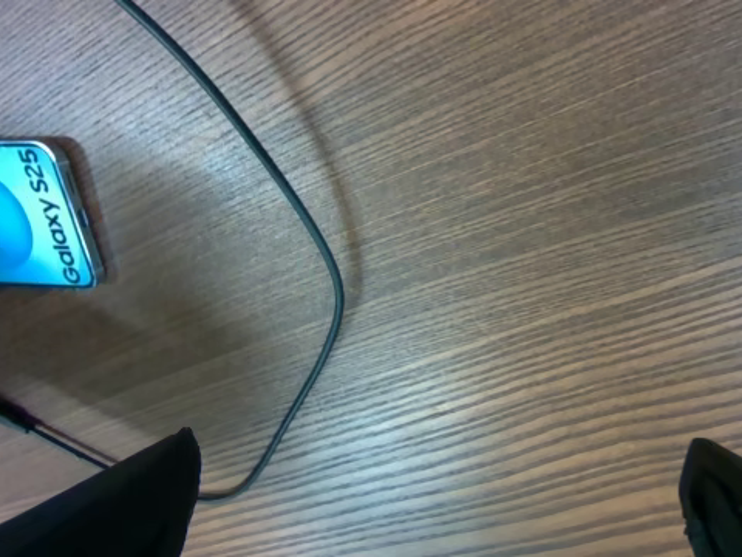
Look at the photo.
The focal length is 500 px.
Along the gripper's pointing direction, how far is the fingertip plane from the phone, in metres? Number only. Answer: 0.149
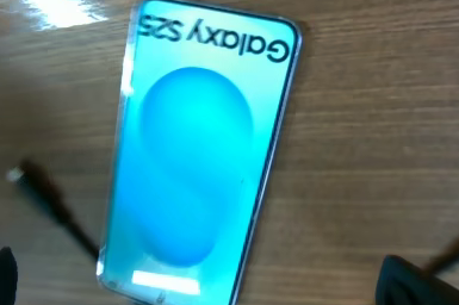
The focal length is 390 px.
Along the gripper's pointing direction, how far is the fingertip plane from the phone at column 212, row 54, in metres? Number only. Answer: 0.082
